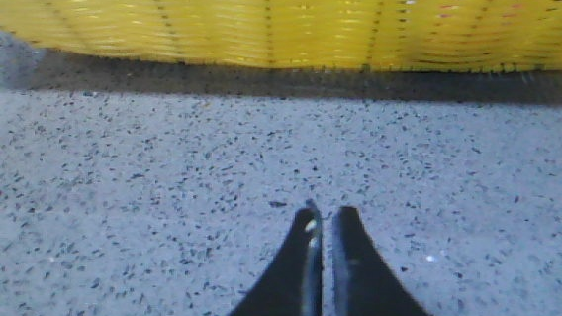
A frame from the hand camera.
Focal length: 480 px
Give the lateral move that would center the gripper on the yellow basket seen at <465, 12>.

0.059 m to the right.

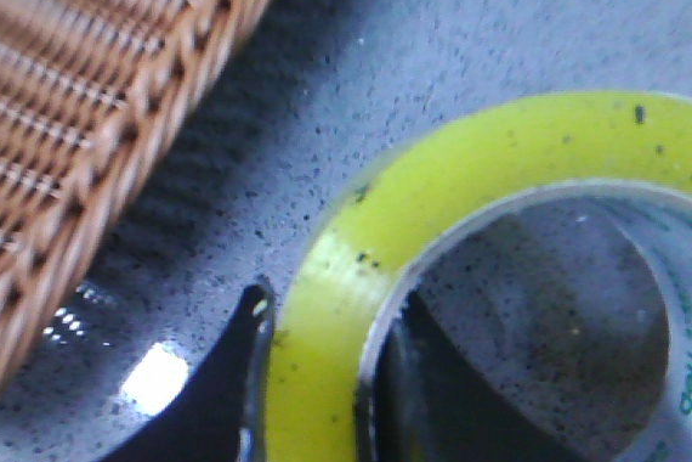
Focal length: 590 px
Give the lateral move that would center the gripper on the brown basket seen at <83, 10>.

0.080 m to the left.

